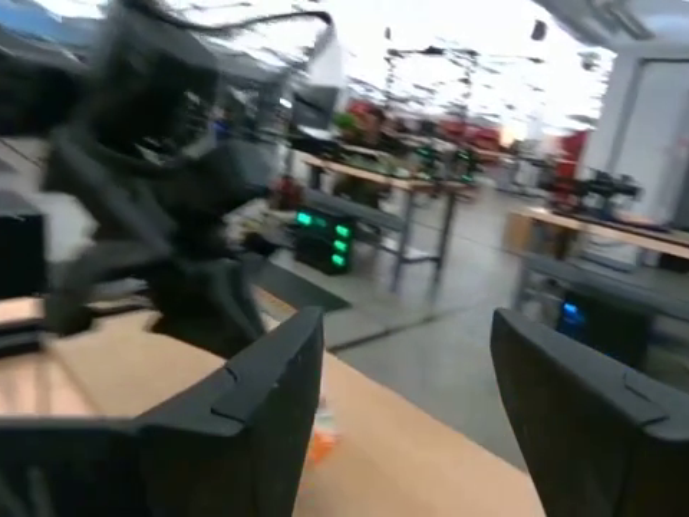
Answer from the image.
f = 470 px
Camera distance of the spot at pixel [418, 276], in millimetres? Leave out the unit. 4018
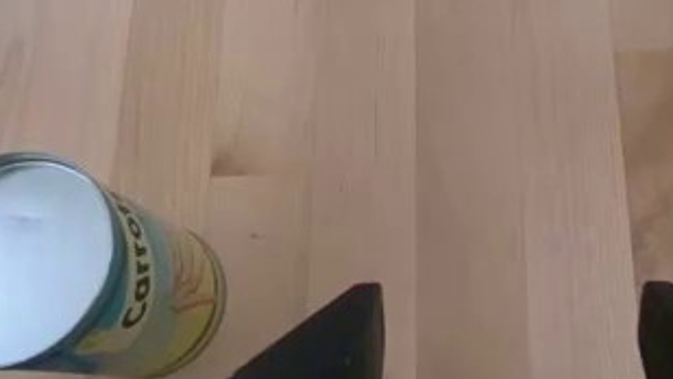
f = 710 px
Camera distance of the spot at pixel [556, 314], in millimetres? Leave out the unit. 286
